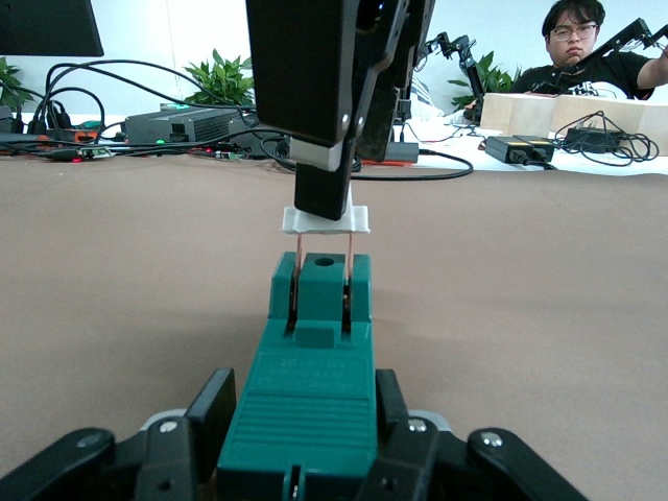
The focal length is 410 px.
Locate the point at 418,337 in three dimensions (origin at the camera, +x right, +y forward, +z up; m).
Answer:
(0.042, 0.208, -0.043)

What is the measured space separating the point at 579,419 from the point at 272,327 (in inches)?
5.01

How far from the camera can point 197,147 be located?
62.4 centimetres

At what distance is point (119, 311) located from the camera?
8.90 inches

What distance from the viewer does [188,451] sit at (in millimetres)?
98

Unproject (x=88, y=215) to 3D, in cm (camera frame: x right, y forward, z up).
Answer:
(-23.0, 37.2, 3.6)

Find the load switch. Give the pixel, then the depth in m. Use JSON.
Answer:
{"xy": [303, 387], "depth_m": 0.130}

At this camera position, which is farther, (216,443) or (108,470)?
(216,443)

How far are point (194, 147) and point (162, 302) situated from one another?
0.449 m

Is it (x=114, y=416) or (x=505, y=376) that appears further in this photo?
(x=505, y=376)

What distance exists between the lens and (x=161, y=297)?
24.0 centimetres

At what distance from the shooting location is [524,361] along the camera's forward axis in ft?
0.628

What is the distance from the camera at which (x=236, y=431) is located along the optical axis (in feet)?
0.379

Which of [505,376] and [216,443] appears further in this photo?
[505,376]

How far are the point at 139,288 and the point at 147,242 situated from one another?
0.256 ft

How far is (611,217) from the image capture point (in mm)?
396

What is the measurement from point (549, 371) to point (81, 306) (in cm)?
24.9

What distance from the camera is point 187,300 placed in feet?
0.781
